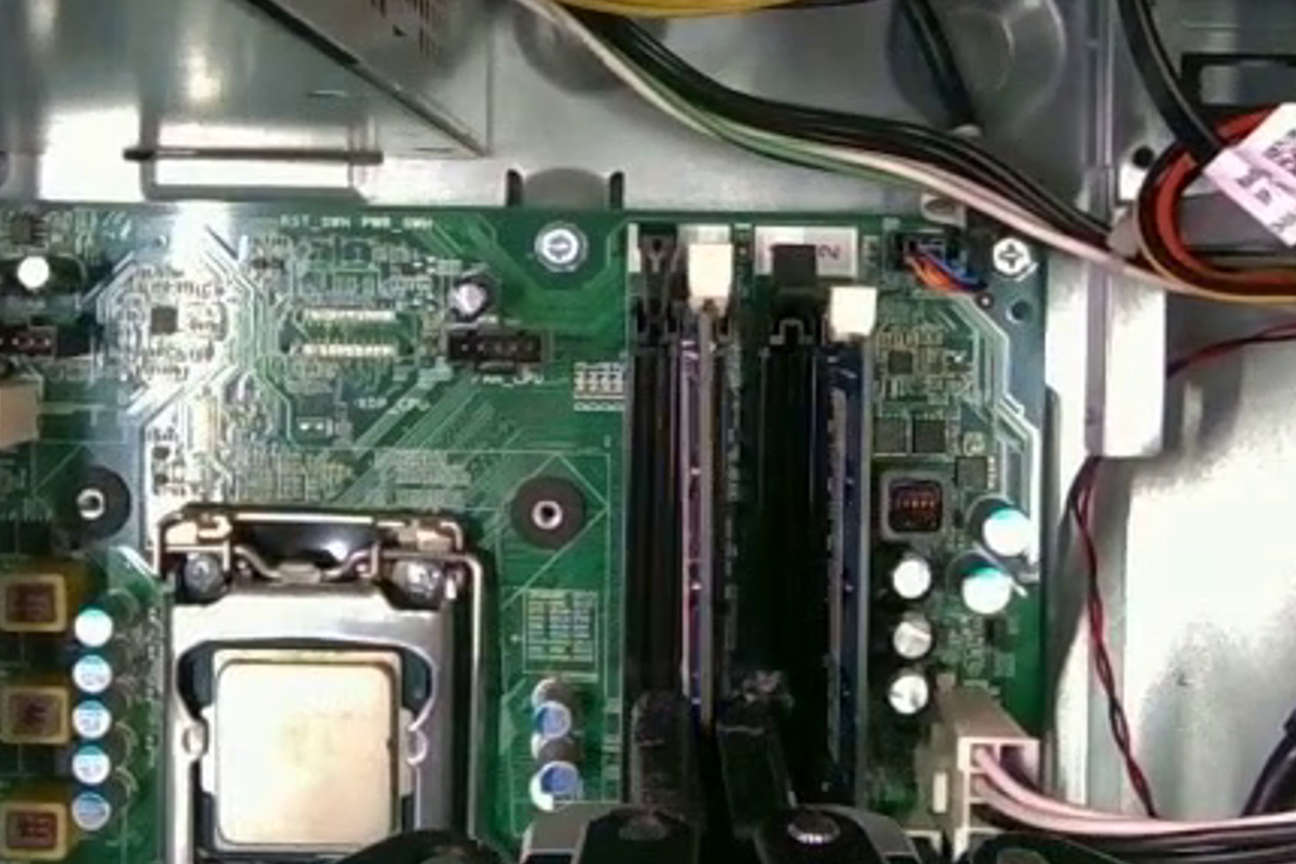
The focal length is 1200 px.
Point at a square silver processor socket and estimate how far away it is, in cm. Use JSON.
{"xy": [303, 756], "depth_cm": 19.0}
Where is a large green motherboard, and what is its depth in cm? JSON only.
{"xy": [146, 560], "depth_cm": 19.6}
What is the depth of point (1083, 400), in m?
0.202
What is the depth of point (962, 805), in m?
0.175
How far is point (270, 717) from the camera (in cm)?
19.0
